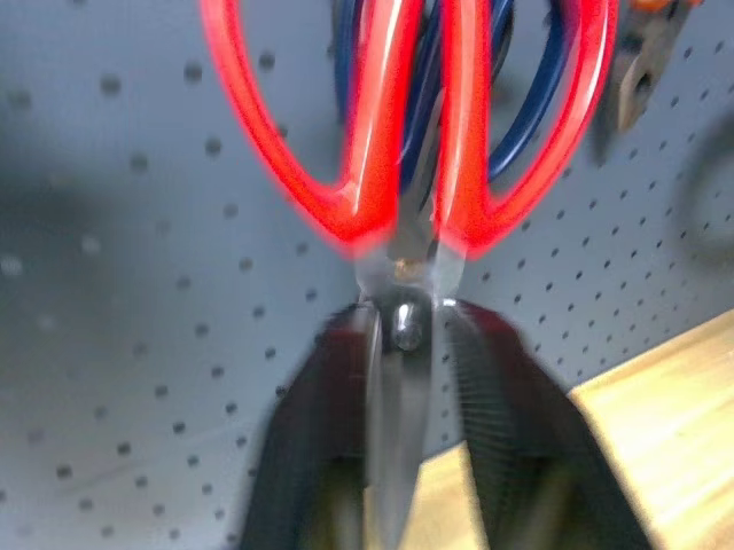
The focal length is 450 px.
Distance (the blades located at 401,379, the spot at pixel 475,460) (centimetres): 3
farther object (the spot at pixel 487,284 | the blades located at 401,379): spot at pixel 487,284
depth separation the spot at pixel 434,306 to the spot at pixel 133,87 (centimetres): 5
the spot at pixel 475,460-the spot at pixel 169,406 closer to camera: spot at pixel 475,460
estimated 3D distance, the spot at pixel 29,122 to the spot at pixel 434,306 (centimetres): 14
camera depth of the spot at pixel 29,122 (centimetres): 14
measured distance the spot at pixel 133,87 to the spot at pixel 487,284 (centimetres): 20
